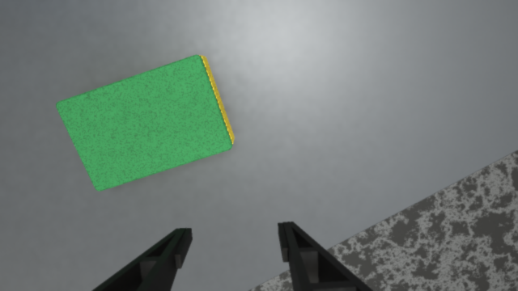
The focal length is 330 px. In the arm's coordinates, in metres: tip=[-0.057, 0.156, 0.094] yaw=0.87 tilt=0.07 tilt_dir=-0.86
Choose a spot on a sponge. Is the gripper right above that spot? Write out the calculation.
Sponge: at (148, 123)
Spot straight below the gripper: (245, 140)
Offset right in the picture ≈ -0.068 m
Offset up in the picture ≈ 0.024 m
Picture right, in the arm's axes = (cos(yaw), sin(yaw)) = (cos(0.87), sin(0.87)) = (0.645, 0.764)
Picture up, in the arm's axes = (-sin(yaw), cos(yaw)) = (-0.764, 0.645)
Move = offset right × picture right + offset up × picture up = -0.068 × (0.645, 0.764) + 0.024 × (-0.764, 0.645) = (-0.062, -0.036) m
Target = tip + move = (-0.057, 0.156) + (-0.062, -0.036) = (-0.119, 0.120) m
Length of the move = √((-0.062)² + (-0.036)²) = 0.072 m
Lined up (within 0.02 m)? 0.072 ≥ 0.02, so no
